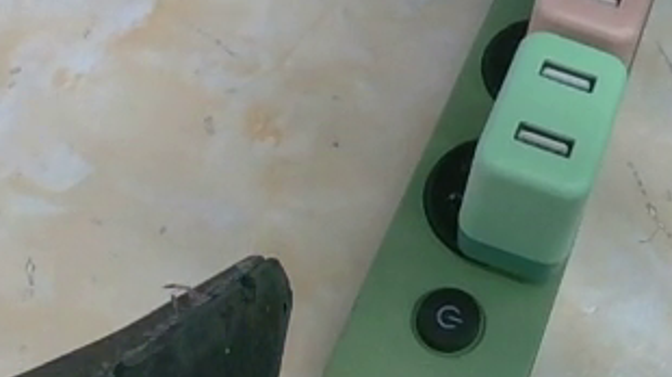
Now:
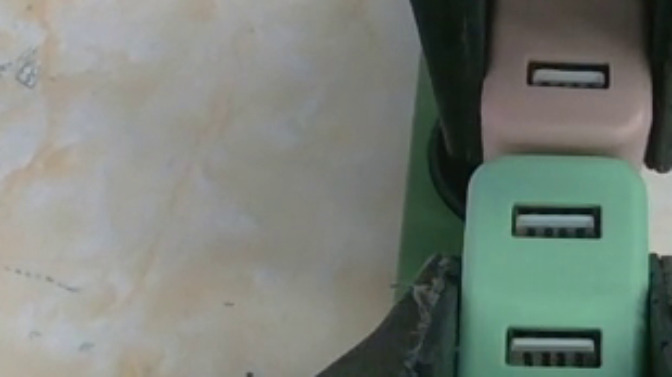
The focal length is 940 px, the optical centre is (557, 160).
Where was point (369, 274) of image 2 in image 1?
[435, 111]
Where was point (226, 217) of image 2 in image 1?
[350, 44]
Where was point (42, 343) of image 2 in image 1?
[202, 79]
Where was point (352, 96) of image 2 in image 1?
out of view
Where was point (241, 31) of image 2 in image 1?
out of view
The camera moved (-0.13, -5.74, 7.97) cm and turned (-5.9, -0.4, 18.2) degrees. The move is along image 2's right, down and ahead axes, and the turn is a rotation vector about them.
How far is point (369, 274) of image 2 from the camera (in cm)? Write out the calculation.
In image 1: (435, 111)
Lens distortion: small
With the camera's turn undone = (435, 111) rotated by (5.9, 0.4, -18.2) degrees = (416, 55)
Shift in y = 55 - 274 = -219 px
Pixels from centre = 55 - 160 = -105 px
Depth = (focal length · move down - pixels from centre · move ahead) / shift = (940 · (-5.74) - (-105) · 7.97) / (-219) = (-5395.6 - (-836.85)) / (-219) = -4558.75 / (-219) = 20.8 cm
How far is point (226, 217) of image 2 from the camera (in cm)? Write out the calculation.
In image 1: (350, 44)
Lens distortion: small
With the camera's turn undone = (350, 44) rotated by (5.9, 0.4, -18.2) degrees = (312, 17)
Shift in y = 17 - 217 = -200 px
Pixels from centre = 17 - 160 = -143 px
Depth = (focal length · move down - pixels from centre · move ahead) / shift = (940 · (-5.74) - (-143) · 7.97) / (-200) = (-5395.6 - (-1139.71)) / (-200) = -4255.89 / (-200) = 21.3 cm
